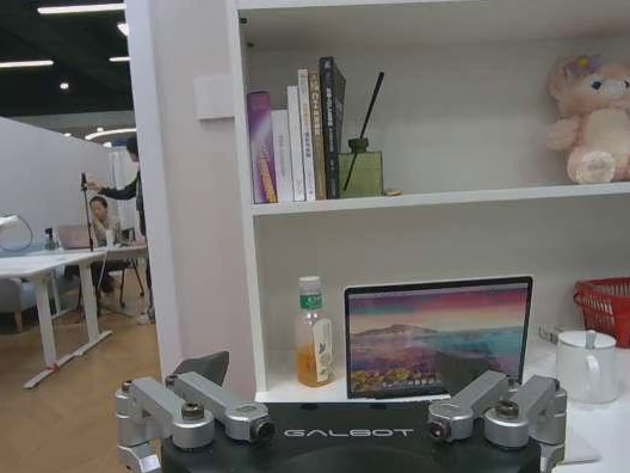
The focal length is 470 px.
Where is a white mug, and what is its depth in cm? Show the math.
Pixel: (585, 366)
Opposite edges: (587, 331), (587, 403)
Apparent size = 403 - 331 = 72 px
Actual size ≈ 11.3 cm
Distance from the camera = focal length * actual size / apparent size = 470 * 11.3 / 72 = 73.8 cm
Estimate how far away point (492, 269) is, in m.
1.09
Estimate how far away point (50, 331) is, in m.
3.12
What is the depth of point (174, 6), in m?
1.00
